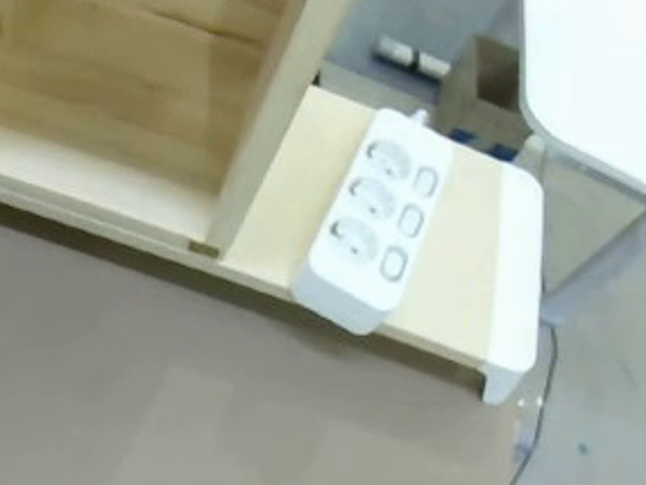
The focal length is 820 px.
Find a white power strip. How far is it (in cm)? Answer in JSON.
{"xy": [386, 216], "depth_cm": 56.0}
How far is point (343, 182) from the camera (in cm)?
56.5
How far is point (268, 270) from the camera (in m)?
0.568
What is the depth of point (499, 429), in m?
0.621
